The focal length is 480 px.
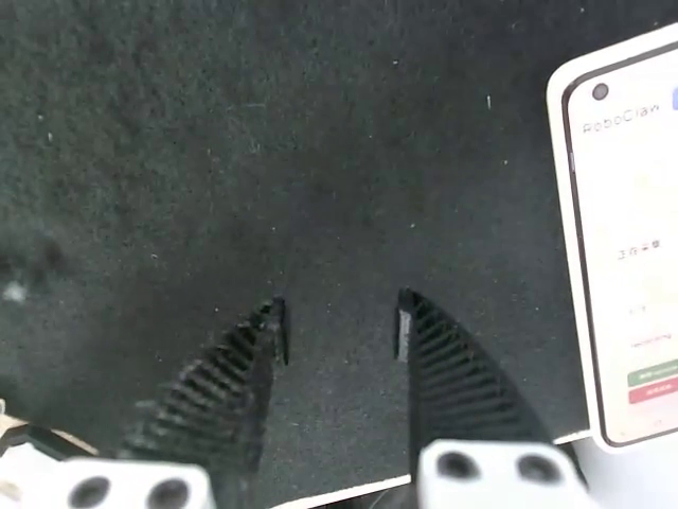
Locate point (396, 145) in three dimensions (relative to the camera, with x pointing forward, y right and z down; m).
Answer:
(0.152, 0.020, -0.033)

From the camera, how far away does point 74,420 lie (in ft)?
0.621

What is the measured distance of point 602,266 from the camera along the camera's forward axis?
170mm

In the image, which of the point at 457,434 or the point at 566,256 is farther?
the point at 566,256

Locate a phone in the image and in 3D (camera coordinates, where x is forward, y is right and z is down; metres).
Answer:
[624,265], at (0.171, 0.103, 0.006)

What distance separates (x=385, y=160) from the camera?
154mm

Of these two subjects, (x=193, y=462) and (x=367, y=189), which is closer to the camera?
(x=193, y=462)

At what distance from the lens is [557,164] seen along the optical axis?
15.6 centimetres

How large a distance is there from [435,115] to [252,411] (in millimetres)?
102

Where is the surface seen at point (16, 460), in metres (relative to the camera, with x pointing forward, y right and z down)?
(0.188, -0.124, 0.083)

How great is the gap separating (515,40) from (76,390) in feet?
0.636

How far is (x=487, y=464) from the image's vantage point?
7.9 cm

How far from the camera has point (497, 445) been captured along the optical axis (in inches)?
3.26

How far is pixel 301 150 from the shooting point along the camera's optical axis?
5.98 inches

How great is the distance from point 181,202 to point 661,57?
0.153 metres

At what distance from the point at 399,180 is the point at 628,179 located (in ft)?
0.245

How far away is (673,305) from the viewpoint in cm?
17.8

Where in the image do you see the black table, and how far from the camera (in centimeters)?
[213,137], 14.9 centimeters

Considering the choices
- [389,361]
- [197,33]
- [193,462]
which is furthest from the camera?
[389,361]
